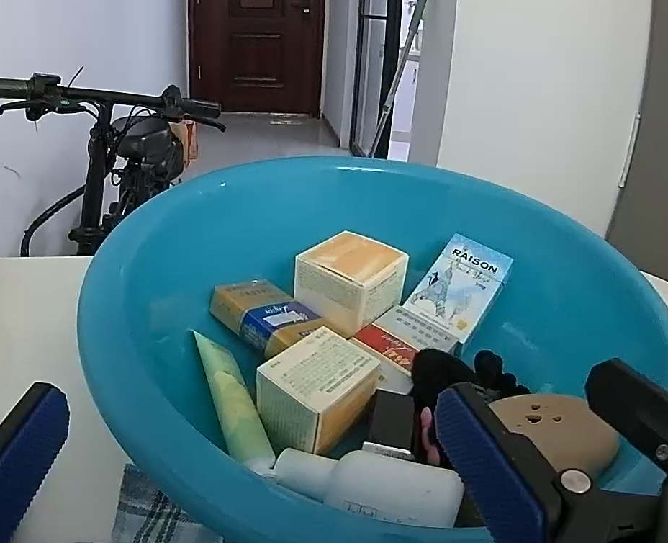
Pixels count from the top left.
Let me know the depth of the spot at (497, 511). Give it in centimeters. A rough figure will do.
~8 cm.
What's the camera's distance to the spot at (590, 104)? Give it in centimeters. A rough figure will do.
~143 cm.
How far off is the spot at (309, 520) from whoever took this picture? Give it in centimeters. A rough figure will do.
~11 cm.
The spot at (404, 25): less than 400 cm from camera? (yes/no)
Yes.
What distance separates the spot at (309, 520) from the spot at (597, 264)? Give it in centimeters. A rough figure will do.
~28 cm.
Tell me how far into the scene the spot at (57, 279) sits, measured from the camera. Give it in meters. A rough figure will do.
~0.33 m.
